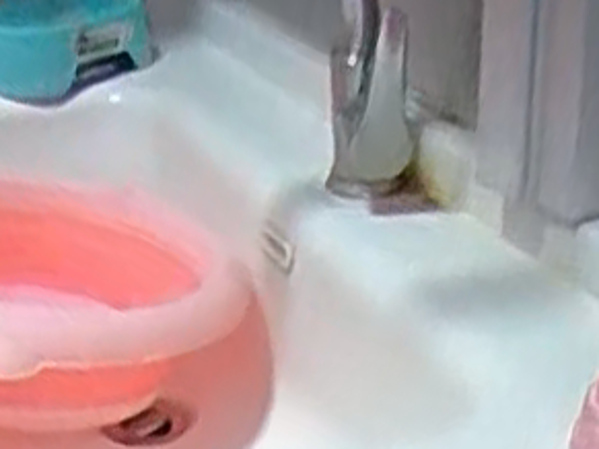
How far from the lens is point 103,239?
3.399 feet

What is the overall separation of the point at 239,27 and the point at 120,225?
19.8 cm

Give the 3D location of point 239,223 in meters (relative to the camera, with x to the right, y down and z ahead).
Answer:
(-0.042, -0.001, 0.977)

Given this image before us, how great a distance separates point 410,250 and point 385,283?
0.025 meters

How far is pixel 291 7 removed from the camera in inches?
43.67

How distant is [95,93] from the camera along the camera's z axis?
1.218 meters

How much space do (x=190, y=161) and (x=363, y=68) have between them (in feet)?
0.521

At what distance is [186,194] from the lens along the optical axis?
1.061 metres

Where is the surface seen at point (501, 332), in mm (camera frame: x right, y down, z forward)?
(102, 56, 730)

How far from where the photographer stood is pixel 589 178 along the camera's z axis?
1.125 metres

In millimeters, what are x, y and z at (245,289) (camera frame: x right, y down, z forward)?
(-36, 44, 946)

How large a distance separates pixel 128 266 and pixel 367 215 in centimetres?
20.0

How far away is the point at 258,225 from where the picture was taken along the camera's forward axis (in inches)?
37.52

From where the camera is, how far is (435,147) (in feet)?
3.014

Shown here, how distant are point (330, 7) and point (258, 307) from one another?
0.835 feet

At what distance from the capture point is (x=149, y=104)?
1186 millimetres

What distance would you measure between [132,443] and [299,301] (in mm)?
157

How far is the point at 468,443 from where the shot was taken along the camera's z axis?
29.16 inches
